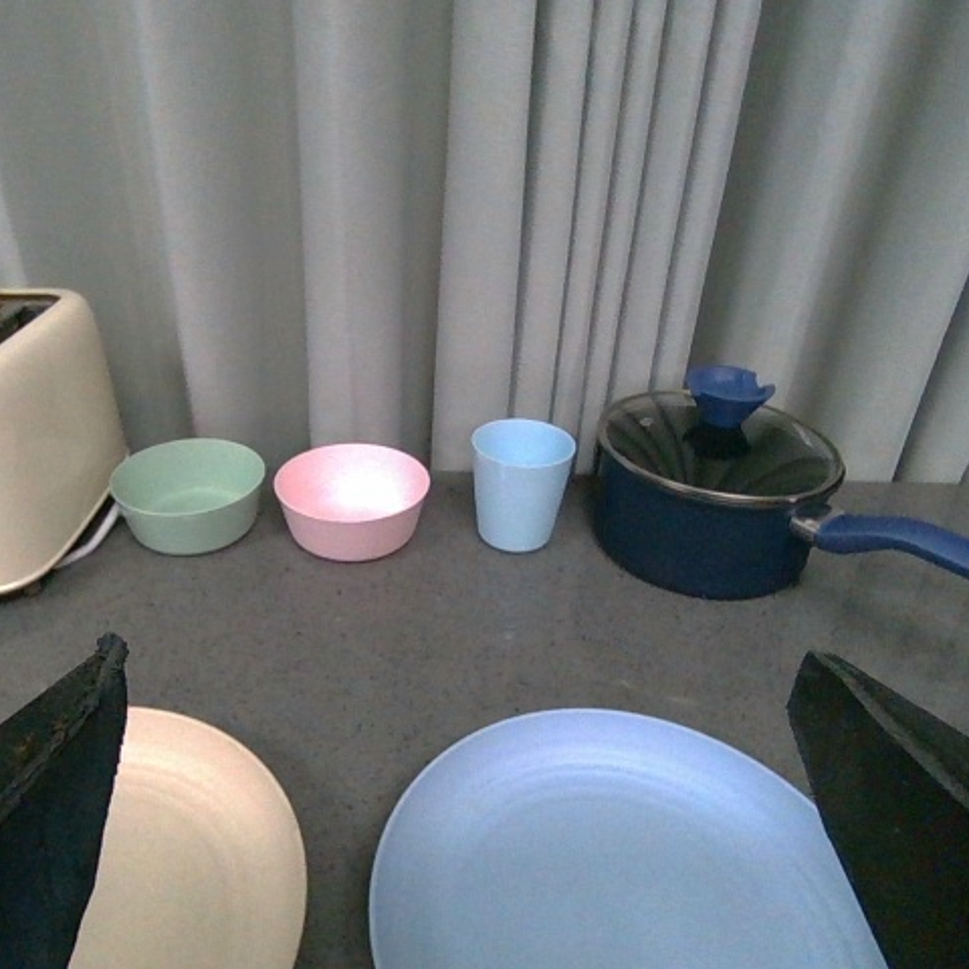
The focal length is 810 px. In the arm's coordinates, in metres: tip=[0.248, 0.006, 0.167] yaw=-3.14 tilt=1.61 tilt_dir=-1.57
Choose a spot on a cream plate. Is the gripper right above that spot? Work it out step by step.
Cream plate: pixel (184, 850)
Where the gripper would land: below the picture
Error right in the picture ≈ -0.111 m
Error up in the picture ≈ 0.176 m
Picture right, in the arm's axes = (cos(yaw), sin(yaw)) = (cos(-3.14), sin(-3.14)) = (-1.000, -0.002)
Picture up, in the arm's axes = (-sin(yaw), cos(yaw)) = (0.002, -1.000)
Move = error right × picture right + error up × picture up = -0.111 × (-1.000, -0.002) + 0.176 × (0.002, -1.000) = (0.111, -0.176) m
Goal = tip + move = (0.248, 0.006) + (0.111, -0.176) = (0.359, -0.170) m
Length of the move = √(0.111² + (-0.176)²) = 0.208 m
Lined up (within 0.02 m)? 0.208 ≥ 0.02, so no
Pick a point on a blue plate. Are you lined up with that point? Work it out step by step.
Blue plate: pixel (606, 858)
Where the gripper would land: below the picture
Error right in the picture ≈ 0.089 m
Error up in the picture ≈ 0.178 m
Picture right, in the arm's axes = (cos(yaw), sin(yaw)) = (cos(-3.14), sin(-3.14)) = (-1.000, -0.002)
Picture up, in the arm's axes = (-sin(yaw), cos(yaw)) = (0.002, -1.000)
Move = error right × picture right + error up × picture up = 0.089 × (-1.000, -0.002) + 0.178 × (0.002, -1.000) = (-0.089, -0.178) m
Goal = tip + move = (0.248, 0.006) + (-0.089, -0.178) = (0.159, -0.172) m
Length of the move = √((-0.089)² + (-0.178)²) = 0.199 m
Lined up (within 0.02 m)? 0.199 ≥ 0.02, so no
